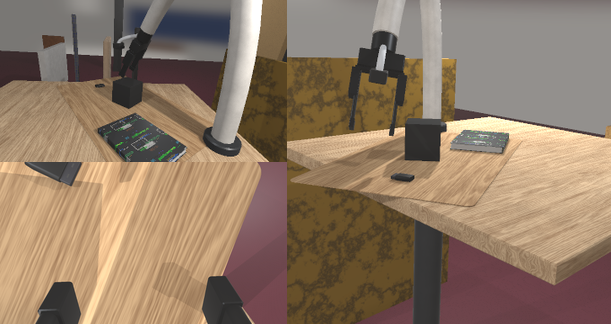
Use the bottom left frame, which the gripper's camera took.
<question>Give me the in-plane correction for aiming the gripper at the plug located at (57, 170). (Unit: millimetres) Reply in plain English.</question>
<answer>Translate 66 mm to the left and 54 mm up.</answer>
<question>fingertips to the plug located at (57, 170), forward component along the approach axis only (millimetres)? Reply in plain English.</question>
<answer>The plug located at (57, 170) is 88 mm ahead.</answer>
